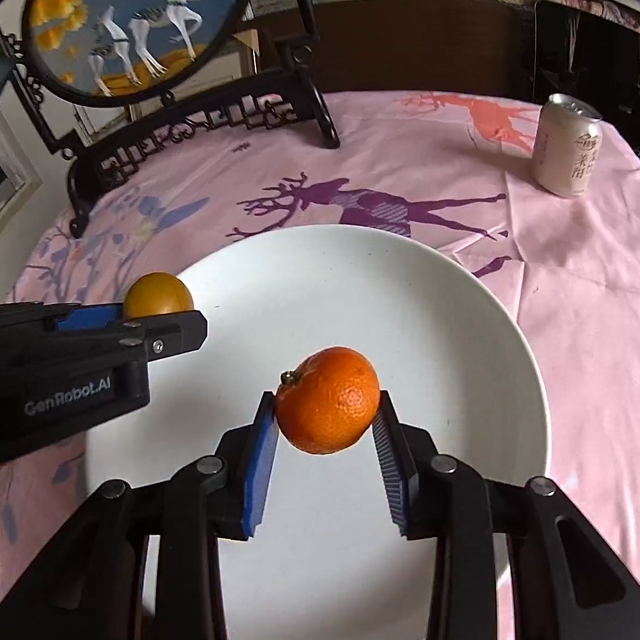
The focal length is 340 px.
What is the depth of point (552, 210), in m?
0.243
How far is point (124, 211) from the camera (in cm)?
36.6
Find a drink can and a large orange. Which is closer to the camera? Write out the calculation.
Drink can: pixel (567, 135), depth ≈ 20.5 cm
Large orange: pixel (327, 402), depth ≈ 9.9 cm
Comparison: 9.9 < 20.5
Closer to the camera: large orange
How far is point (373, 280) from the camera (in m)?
0.211
